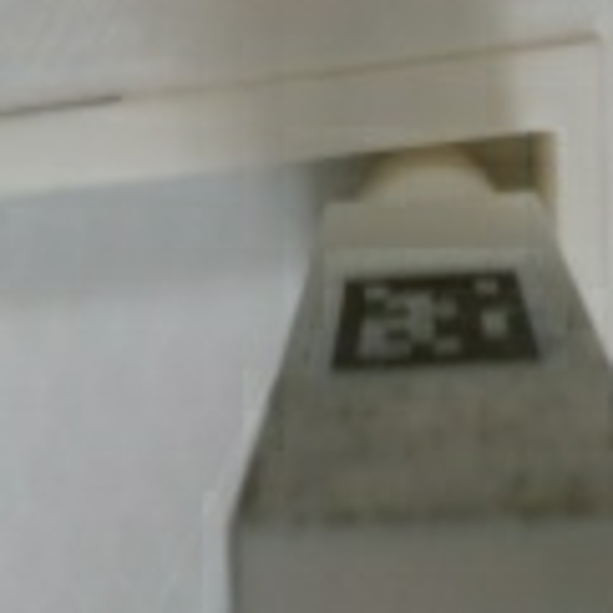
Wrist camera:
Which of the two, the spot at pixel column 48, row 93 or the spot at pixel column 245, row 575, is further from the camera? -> The spot at pixel column 48, row 93.
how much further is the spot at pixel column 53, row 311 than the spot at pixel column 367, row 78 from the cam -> Approx. 0.039m.
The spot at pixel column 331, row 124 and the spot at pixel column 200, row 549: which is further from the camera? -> The spot at pixel column 200, row 549.
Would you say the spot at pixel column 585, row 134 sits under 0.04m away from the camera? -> No.
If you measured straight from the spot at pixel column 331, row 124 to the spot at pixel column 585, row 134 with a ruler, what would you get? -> Approx. 0.036m.
